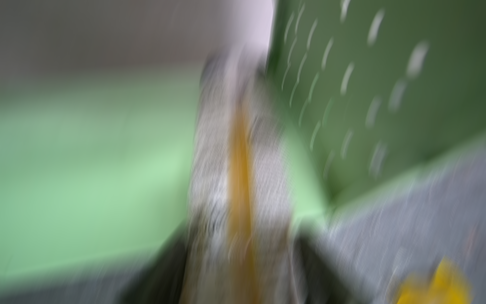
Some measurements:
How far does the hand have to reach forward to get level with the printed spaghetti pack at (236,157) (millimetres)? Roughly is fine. 41
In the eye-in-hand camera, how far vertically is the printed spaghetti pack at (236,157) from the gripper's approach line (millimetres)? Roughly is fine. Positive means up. +27
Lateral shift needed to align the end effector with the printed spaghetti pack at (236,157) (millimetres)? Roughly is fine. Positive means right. -4
